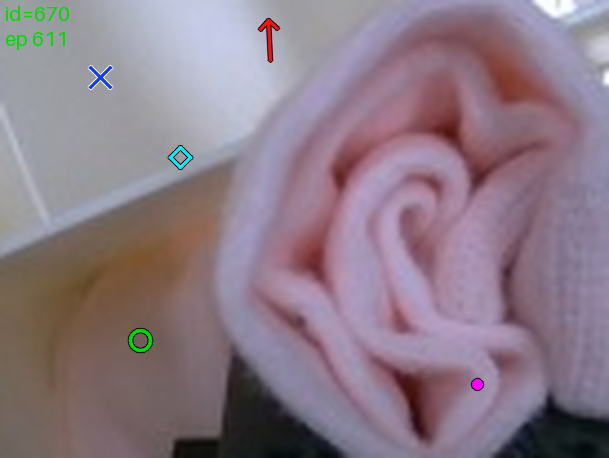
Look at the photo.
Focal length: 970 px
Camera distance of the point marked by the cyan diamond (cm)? 13.7 cm
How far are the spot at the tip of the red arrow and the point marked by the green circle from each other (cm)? 5.0 cm
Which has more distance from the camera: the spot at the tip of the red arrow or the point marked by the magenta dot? The spot at the tip of the red arrow
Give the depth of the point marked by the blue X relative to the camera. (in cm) 13.8 cm
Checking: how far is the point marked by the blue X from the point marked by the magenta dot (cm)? 7.9 cm
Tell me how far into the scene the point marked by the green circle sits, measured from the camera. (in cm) 11.7 cm
